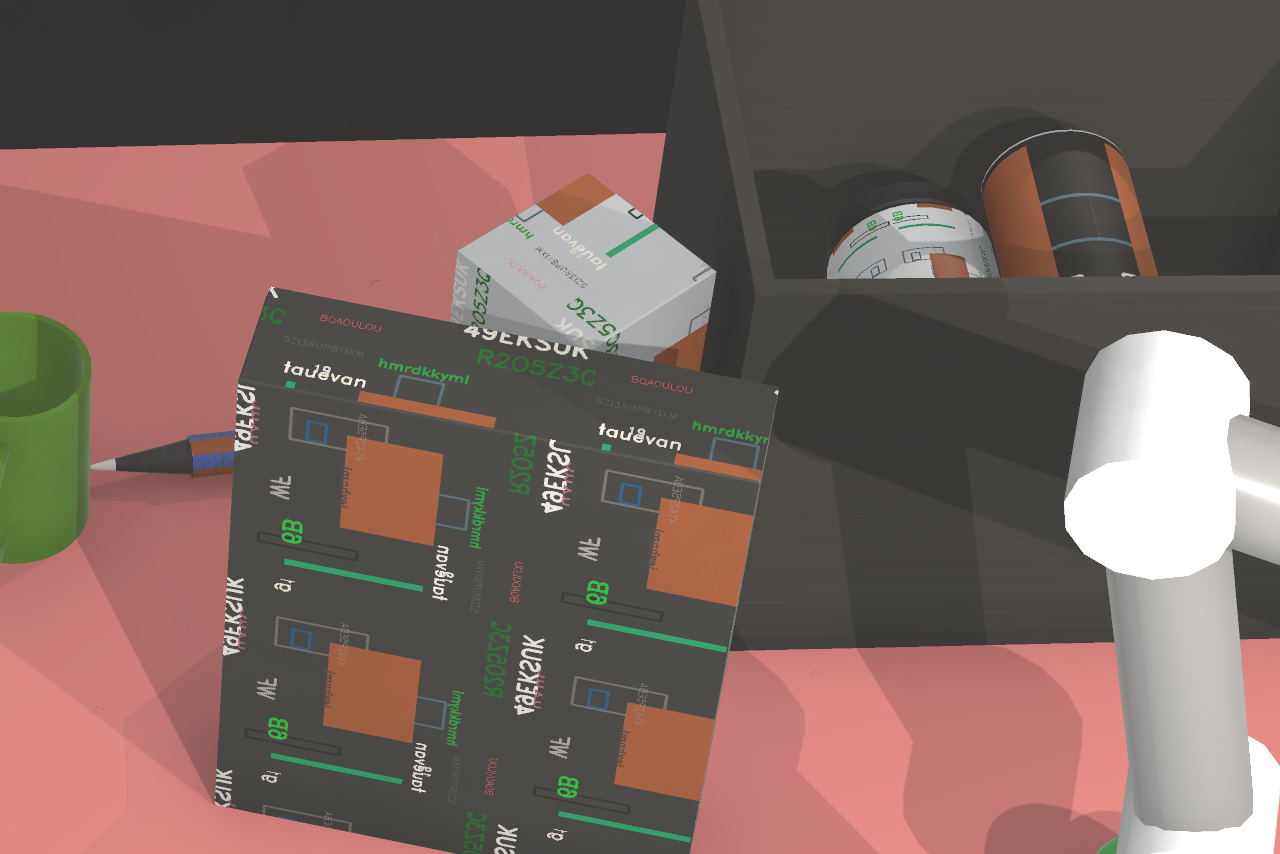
What distance is the box at pixel x=479, y=582 from the camera at, in cm? Roughly is fine. 162
Let me know the depth of pixel x=663, y=108. (in cm) Roughly is fine. 301
In this picture, how far from the camera is pixel x=1162, y=432, in cm? Roughly is fine. 137
How far off is pixel x=374, y=553 from whoever took this picture, in cm? Roughly is fine. 162
Tell me the distance from the viewpoint to pixel x=1229, y=808. (in cm) Roughly is fine. 150
